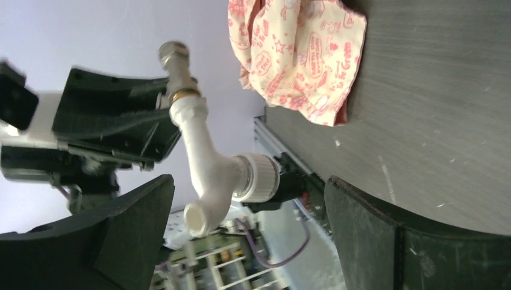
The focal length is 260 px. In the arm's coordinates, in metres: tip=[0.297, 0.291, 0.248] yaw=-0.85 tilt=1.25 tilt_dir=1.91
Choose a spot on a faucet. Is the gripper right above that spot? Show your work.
Faucet: pixel (205, 157)
Going straight down, the gripper lands at: (509, 123)
Error right in the picture ≈ -0.027 m
Error up in the picture ≈ 0.004 m
Picture right, in the arm's axes = (cos(yaw), sin(yaw)) = (cos(-0.85), sin(-0.85)) = (0.660, -0.751)
Picture up, in the arm's axes = (-sin(yaw), cos(yaw)) = (0.751, 0.660)
Move = error right * picture right + error up * picture up = -0.027 * (0.660, -0.751) + 0.004 * (0.751, 0.660) = (-0.015, 0.023) m
Target = tip + move = (0.297, 0.291) + (-0.015, 0.023) = (0.282, 0.314) m
Distance to move = sqrt((-0.015)^2 + 0.023^2) = 0.027 m
Lined up (within 0.02 m)? 0.027 >= 0.02, so no
